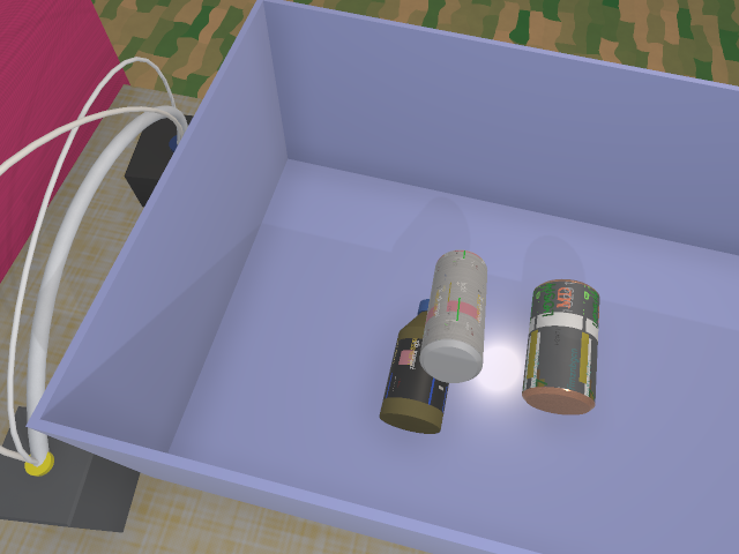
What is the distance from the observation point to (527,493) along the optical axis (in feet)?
1.633

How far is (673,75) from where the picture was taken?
454mm

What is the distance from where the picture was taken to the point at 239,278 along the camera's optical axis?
593mm

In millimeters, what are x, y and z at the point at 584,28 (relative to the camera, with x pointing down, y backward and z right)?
(-986, -2104, 853)

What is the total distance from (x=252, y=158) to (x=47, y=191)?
0.216 meters

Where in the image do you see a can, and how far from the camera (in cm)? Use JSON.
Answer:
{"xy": [455, 319], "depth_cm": 45.1}

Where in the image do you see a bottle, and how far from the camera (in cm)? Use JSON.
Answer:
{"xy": [411, 384], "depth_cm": 48.4}

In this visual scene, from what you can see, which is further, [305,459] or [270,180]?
[270,180]

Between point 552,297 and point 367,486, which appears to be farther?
point 552,297

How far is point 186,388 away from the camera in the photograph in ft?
1.685

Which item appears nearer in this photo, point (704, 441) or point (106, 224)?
point (704, 441)

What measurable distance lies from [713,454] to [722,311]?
165 mm

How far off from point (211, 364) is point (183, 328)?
0.085 m

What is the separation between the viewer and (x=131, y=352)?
1.282 feet

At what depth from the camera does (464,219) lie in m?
0.640

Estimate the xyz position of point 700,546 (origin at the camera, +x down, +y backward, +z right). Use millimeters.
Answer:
(244, -481, 300)

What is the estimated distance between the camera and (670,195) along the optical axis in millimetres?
571

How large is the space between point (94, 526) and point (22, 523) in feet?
0.367

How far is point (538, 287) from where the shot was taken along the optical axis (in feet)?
1.807
